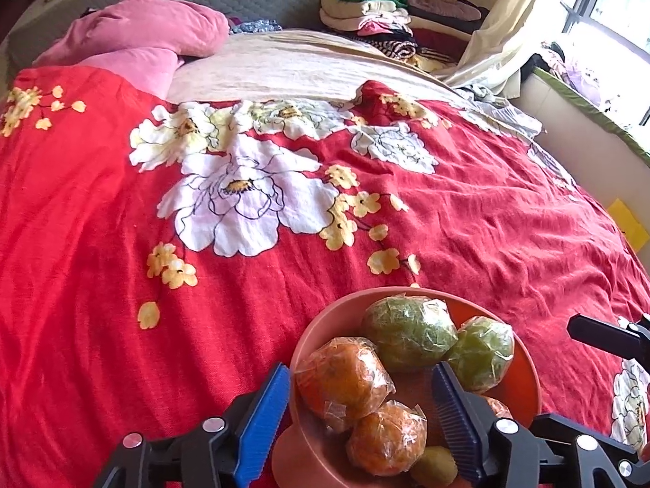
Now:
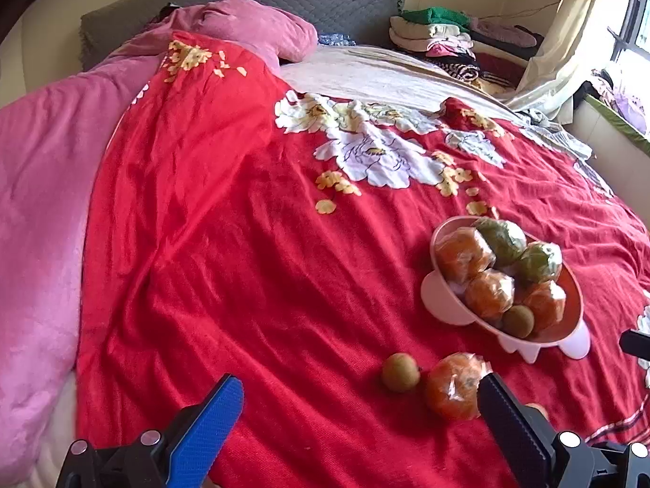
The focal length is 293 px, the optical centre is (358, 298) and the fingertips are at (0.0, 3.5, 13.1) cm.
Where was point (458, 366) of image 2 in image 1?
out of view
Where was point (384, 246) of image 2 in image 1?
[216, 385]
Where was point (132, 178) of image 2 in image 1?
out of view
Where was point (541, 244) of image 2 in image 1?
[482, 326]
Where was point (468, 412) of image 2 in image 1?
out of view
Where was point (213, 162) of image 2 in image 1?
[37, 259]
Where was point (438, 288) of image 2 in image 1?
[298, 456]
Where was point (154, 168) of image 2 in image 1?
out of view
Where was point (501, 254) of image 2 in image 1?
[413, 363]
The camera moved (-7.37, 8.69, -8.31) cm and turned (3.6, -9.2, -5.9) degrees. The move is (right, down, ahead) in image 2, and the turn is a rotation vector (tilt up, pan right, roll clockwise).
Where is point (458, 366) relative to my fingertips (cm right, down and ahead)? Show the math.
In image 1: out of view, so can't triangulate
Estimated depth ≈ 15.8 cm
Right of the camera ≈ 5.8 cm
Down from the camera ≈ 3.9 cm
From the fingertips = (right, down, depth) − fingertips = (5.8, 3.9, 15.8) − (0.0, 3.5, 13.1) = (5.8, 0.4, 2.7) cm
If I closed now, would that point be between the fingertips? no
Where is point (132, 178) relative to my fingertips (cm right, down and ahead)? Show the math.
In image 1: out of view, so can't triangulate
Estimated depth ≈ 16.0 cm
Right of the camera ≈ -17.3 cm
Down from the camera ≈ -9.2 cm
From the fingertips = (right, down, depth) − fingertips = (-17.3, -9.2, 16.0) − (0.0, 3.5, 13.1) = (-17.3, -12.7, 2.9) cm
If I closed now, would that point be between the fingertips? no
